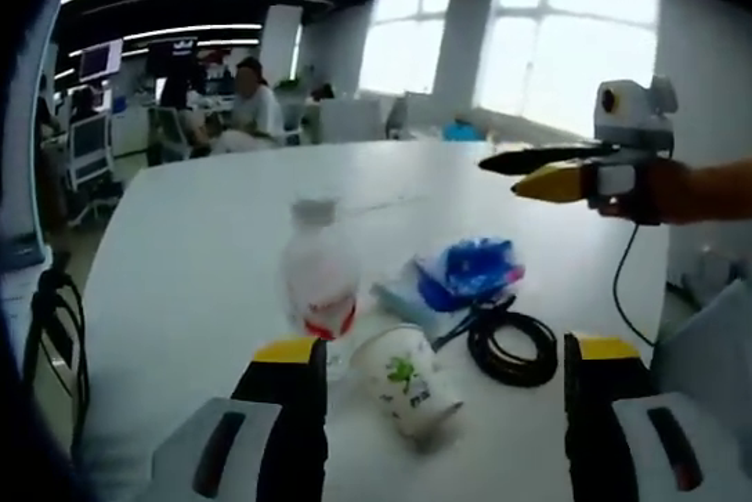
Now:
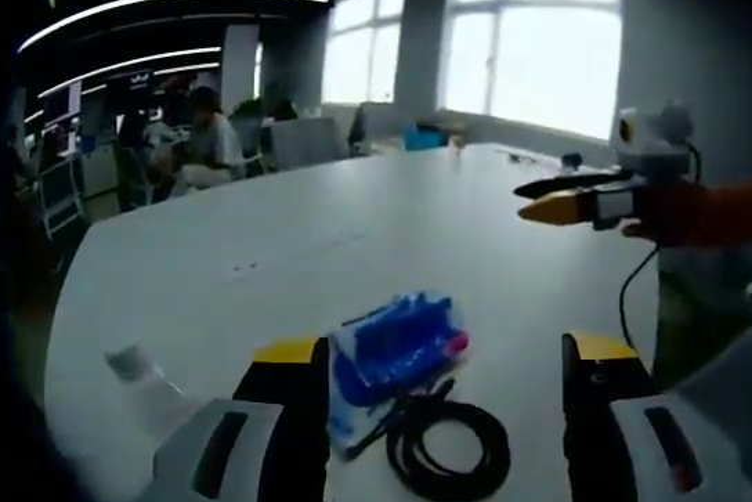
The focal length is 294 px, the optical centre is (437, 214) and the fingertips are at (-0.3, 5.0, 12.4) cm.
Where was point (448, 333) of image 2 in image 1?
[507, 266]
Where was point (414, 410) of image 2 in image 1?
[483, 317]
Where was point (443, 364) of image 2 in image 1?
[502, 288]
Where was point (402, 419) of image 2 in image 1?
[476, 323]
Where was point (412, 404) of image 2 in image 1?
[482, 313]
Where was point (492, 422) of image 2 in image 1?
[544, 328]
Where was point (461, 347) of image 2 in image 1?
[517, 276]
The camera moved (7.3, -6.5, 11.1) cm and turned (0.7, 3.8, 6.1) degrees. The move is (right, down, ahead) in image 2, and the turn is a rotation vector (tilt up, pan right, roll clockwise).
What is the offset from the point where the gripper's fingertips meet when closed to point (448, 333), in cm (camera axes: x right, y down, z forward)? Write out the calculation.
Same point in image 1: (507, 266)
Lens distortion: too large to triangulate
Depth ≈ 32.2 cm
Right of the camera ≈ 1.3 cm
Down from the camera ≈ 13.9 cm
Offset = (right, down, depth) − fingertips = (1.3, 13.9, 32.2) − (-0.3, 5.0, 12.4) = (1.6, 8.9, 19.8) cm
Between the fingers? no
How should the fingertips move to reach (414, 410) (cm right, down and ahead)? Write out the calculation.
Same point in image 1: (483, 317)
Lens distortion: too large to triangulate
Depth ≈ 23.3 cm
Right of the camera ≈ -2.2 cm
Down from the camera ≈ 18.5 cm
Offset = (right, down, depth) − fingertips = (-2.2, 18.5, 23.3) − (-0.3, 5.0, 12.4) = (-1.9, 13.5, 10.9) cm
Between the fingers? no
